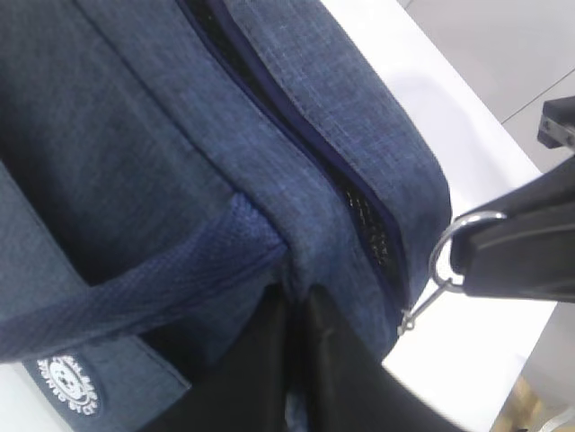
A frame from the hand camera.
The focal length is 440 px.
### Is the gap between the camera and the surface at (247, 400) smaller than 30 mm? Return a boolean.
False

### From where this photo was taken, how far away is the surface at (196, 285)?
103 mm.

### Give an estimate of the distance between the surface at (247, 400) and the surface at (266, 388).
5 mm.

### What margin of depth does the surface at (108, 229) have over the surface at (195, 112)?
36 mm.

